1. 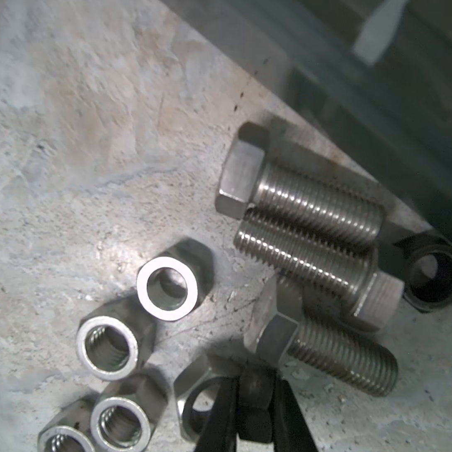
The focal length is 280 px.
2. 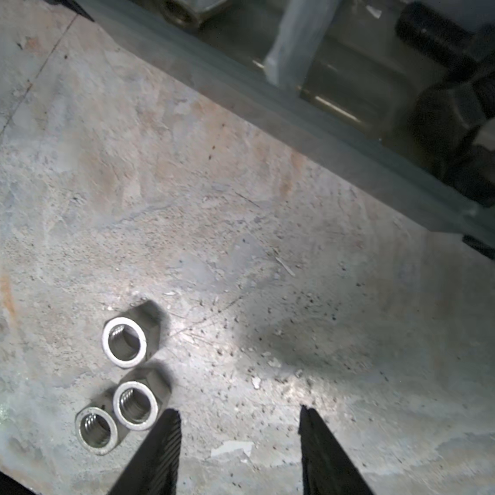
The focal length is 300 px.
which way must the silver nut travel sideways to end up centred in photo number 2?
right
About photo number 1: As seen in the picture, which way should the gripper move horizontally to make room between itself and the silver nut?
right
